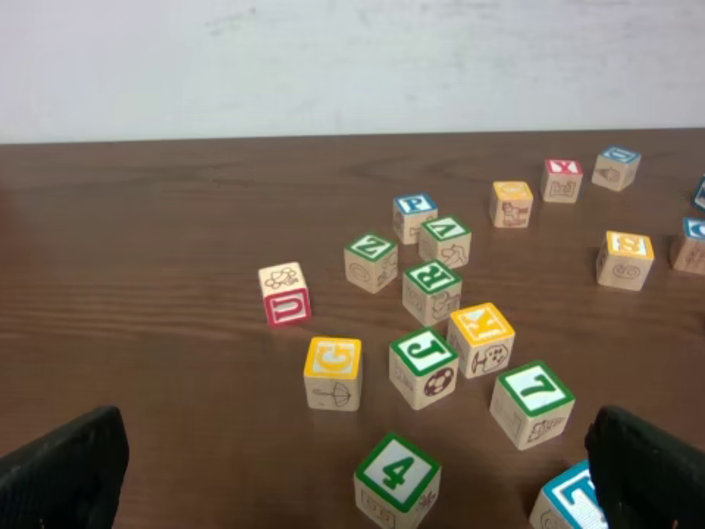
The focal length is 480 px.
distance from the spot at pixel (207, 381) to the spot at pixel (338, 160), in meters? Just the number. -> 0.317
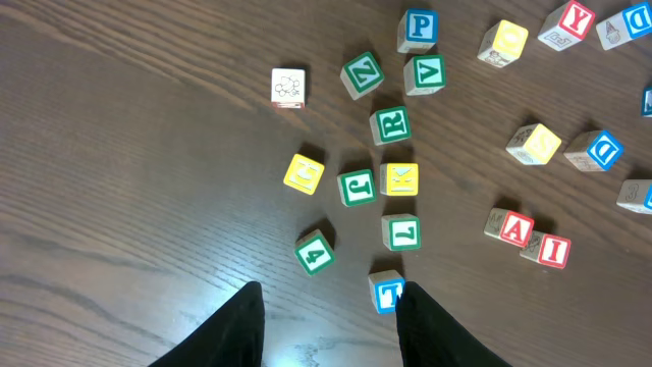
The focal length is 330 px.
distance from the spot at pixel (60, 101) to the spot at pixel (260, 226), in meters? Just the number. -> 0.228
